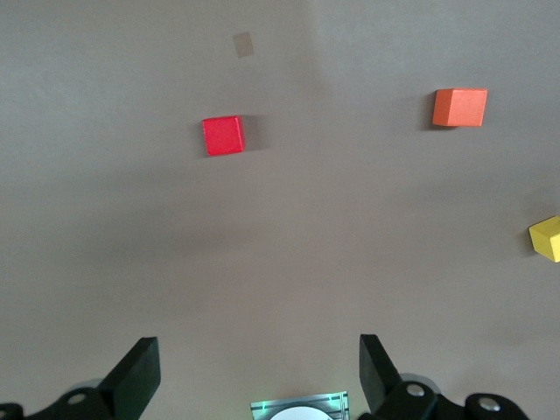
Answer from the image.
**How far off is the orange cube at (459, 105) from the hand's fingertips in meters? Just the number.**
0.435

**To grab the red block at (224, 137), do I steer left or right?**
left

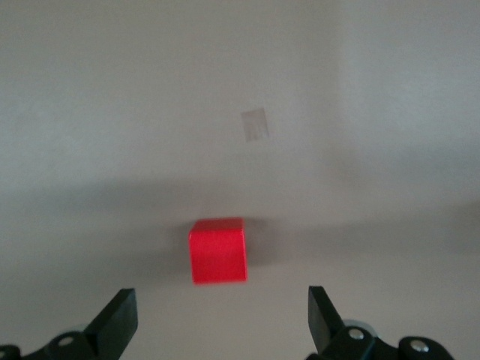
**How far off is the red block at (215, 239) from the hand's fingertips in meters? Just the number.**
0.096

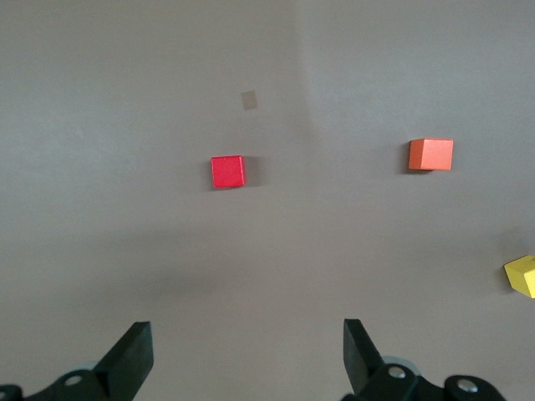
**How far off is the red block at (227, 167) from the hand's fingertips in meters? Just the number.**
0.373

